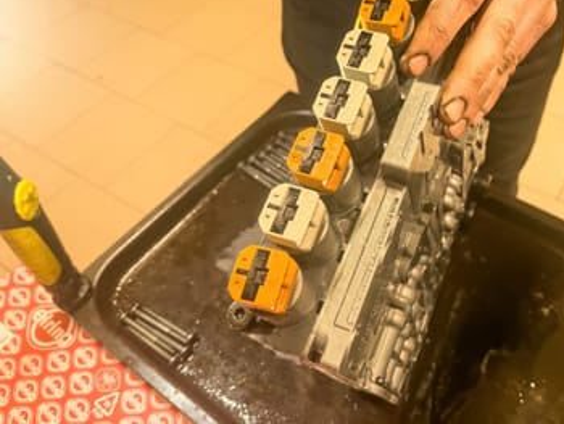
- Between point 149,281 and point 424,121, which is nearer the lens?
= point 424,121
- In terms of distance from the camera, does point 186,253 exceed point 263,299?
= yes
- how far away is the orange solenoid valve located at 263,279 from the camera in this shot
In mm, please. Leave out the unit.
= 530
